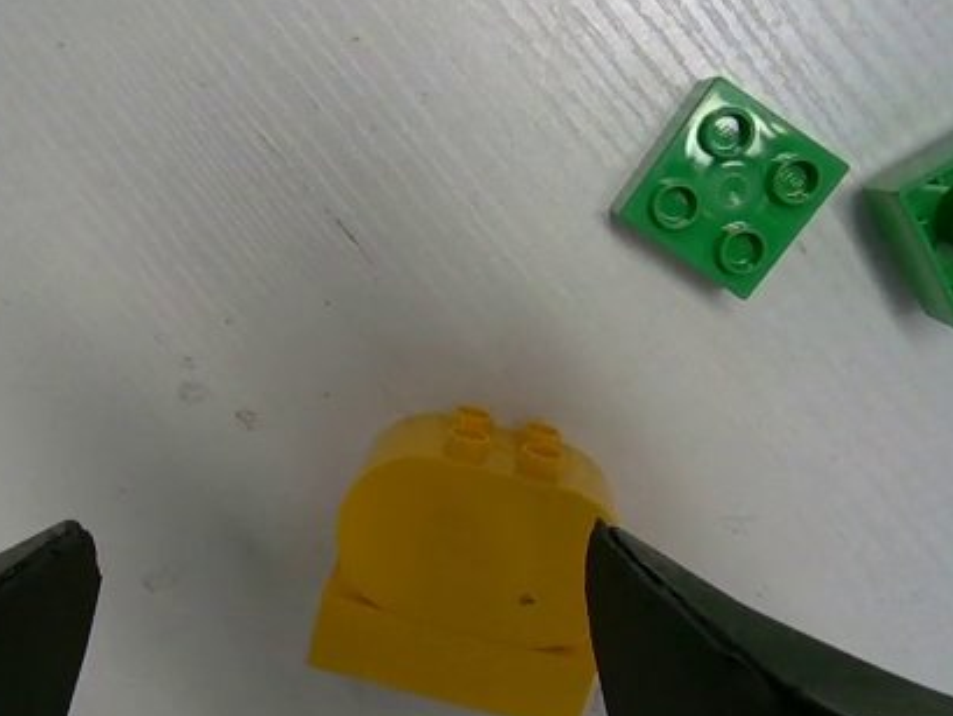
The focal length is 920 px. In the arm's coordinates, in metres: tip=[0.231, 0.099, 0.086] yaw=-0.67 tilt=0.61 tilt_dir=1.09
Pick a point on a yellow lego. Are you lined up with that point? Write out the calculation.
Yellow lego: at (453, 602)
Going straight down, the gripper lands at: (378, 457)
Error right in the picture: about 0.017 m
Error up in the picture: about -0.033 m
Picture right, in the arm's axes = (cos(yaw), sin(yaw)) = (cos(-0.67), sin(-0.67)) = (0.784, -0.621)
Picture up, in the arm's axes = (-sin(yaw), cos(yaw)) = (0.621, 0.784)
Move = error right * picture right + error up * picture up = 0.017 * (0.784, -0.621) + (-0.033) * (0.621, 0.784) = (-0.007, -0.036) m
Target = tip + move = (0.231, 0.099) + (-0.007, -0.036) = (0.224, 0.063) m
Length of the move = sqrt((-0.007)^2 + (-0.036)^2) = 0.037 m
Lined up (within 0.02 m)? 0.037 >= 0.02, so no
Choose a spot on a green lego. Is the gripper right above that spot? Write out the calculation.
Green lego: at (732, 183)
Going straight down, the gripper lands at: (378, 457)
Error right in the picture: about 0.069 m
Error up in the picture: about 0.057 m
Picture right, in the arm's axes = (cos(yaw), sin(yaw)) = (cos(-0.67), sin(-0.67)) = (0.784, -0.621)
Picture up, in the arm's axes = (-sin(yaw), cos(yaw)) = (0.621, 0.784)
Move = error right * picture right + error up * picture up = 0.069 * (0.784, -0.621) + 0.057 * (0.621, 0.784) = (0.089, 0.002) m
Target = tip + move = (0.231, 0.099) + (0.089, 0.002) = (0.320, 0.101) m
Length of the move = sqrt(0.089^2 + 0.002^2) = 0.089 m
Lined up (within 0.02 m)? 0.089 >= 0.02, so no
